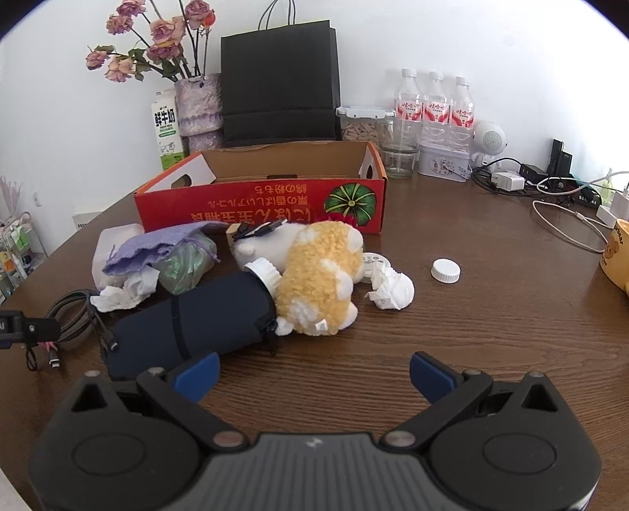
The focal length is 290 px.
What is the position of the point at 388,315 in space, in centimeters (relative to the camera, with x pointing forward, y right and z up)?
(24.2, 6.1, -2.7)

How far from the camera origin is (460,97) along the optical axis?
500 millimetres

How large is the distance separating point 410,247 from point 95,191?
4.010ft

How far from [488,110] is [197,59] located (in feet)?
2.307

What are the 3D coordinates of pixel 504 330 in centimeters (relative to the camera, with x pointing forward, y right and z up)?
(21.7, 16.7, -4.1)

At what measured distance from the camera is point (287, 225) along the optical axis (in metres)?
0.258

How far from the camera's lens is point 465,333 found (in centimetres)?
21.9

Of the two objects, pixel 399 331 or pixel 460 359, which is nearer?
pixel 460 359

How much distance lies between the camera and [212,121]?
58.6 centimetres

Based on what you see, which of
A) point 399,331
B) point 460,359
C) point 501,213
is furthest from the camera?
point 501,213

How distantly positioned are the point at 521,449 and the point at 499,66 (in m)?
0.788

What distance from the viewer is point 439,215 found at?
392 millimetres

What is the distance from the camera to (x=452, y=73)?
1.618 feet

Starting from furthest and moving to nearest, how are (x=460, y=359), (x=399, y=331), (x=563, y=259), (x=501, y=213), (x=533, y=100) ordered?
(x=533, y=100) > (x=501, y=213) > (x=563, y=259) > (x=399, y=331) > (x=460, y=359)

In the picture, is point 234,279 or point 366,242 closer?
point 234,279

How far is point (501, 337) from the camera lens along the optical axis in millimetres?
211

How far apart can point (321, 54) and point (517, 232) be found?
1.592 feet

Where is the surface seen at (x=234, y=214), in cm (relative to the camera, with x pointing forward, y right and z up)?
(34.3, -10.1, 8.6)

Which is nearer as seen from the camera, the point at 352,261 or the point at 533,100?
the point at 352,261

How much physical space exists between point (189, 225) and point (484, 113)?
0.694 meters

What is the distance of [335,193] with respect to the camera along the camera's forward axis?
31.6 cm

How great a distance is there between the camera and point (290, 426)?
167mm

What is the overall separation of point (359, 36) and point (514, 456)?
2.483ft
